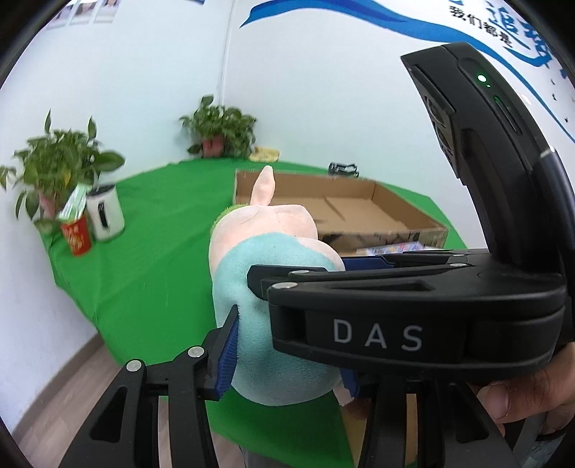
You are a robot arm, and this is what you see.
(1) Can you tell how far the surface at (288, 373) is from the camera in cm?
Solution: around 10.6 cm
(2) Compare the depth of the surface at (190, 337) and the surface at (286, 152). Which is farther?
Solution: the surface at (286, 152)
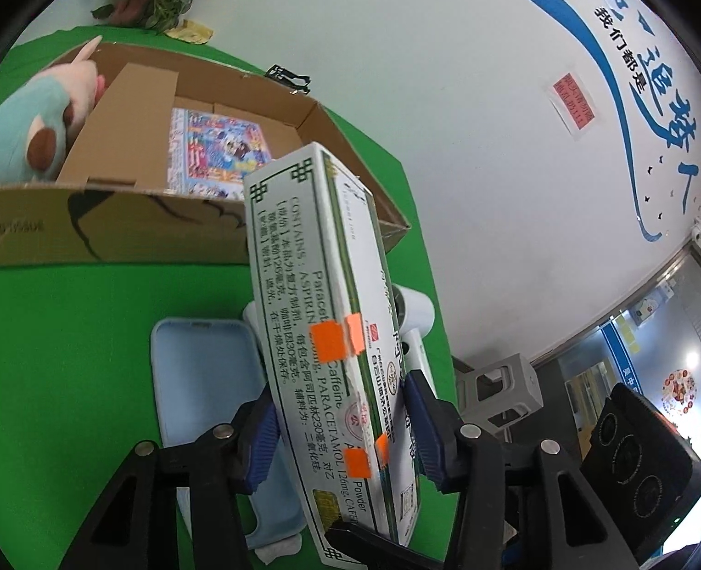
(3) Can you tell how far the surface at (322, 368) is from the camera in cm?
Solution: around 8.5 cm
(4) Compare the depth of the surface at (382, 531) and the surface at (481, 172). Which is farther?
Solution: the surface at (481, 172)
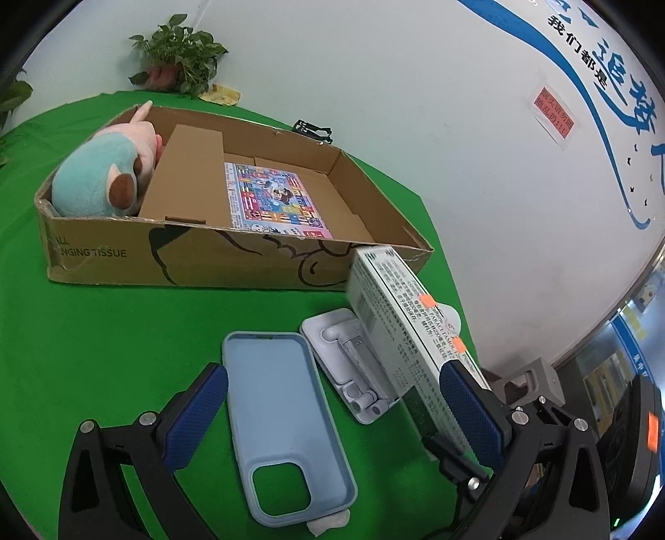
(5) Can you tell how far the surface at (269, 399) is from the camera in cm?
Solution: around 17.2 cm
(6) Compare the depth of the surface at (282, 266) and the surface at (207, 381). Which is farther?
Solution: the surface at (282, 266)
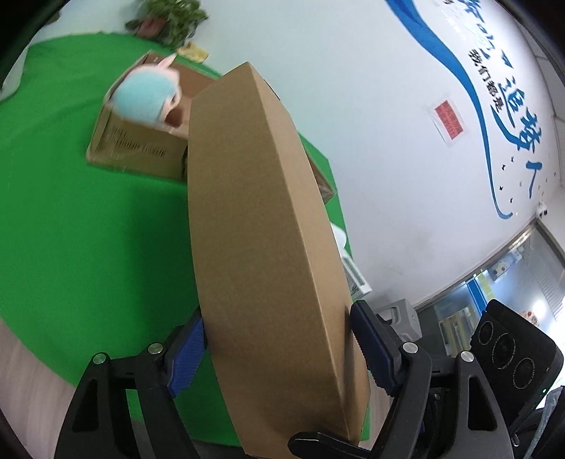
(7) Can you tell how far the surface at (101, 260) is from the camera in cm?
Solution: around 17.3 cm
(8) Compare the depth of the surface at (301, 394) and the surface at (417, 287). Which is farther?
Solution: the surface at (417, 287)
